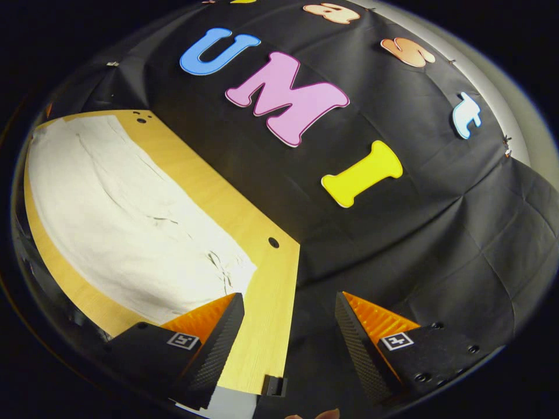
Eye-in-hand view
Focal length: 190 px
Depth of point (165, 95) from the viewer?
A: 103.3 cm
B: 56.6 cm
B
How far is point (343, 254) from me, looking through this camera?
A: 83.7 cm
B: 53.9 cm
A
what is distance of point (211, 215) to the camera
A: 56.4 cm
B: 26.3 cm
A
